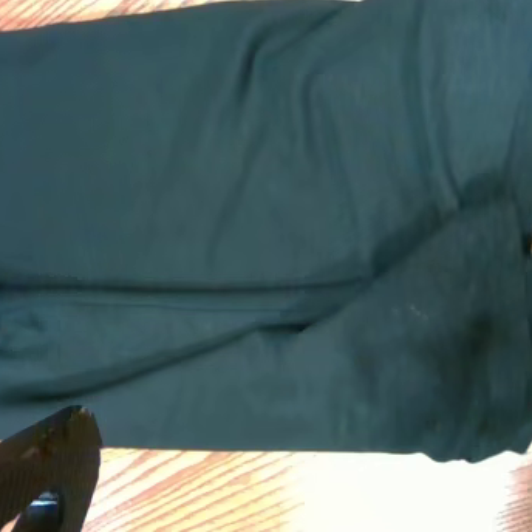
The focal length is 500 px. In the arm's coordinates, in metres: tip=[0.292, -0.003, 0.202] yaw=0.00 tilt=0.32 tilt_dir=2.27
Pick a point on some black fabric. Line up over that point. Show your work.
Black fabric: at (186, 229)
Going straight down, the gripper lands at: (401, 244)
Error right in the picture ≈ -0.142 m
Error up in the picture ≈ 0.004 m
Picture right, in the arm's axes = (cos(yaw), sin(yaw)) = (cos(0.00), sin(0.00)) = (1.000, 0.000)
Picture up, in the arm's axes = (-sin(yaw), cos(yaw)) = (0.000, 1.000)
Move = error right × picture right + error up × picture up = -0.142 × (1.000, 0.000) + 0.004 × (0.000, 1.000) = (-0.142, 0.004) m
Target = tip + move = (0.292, -0.003) + (-0.142, 0.004) = (0.150, 0.001) m
Distance to move = √((-0.142)² + 0.004²) = 0.142 m
Lined up before moving (within 0.02 m)? 0.142 ≥ 0.02, so no
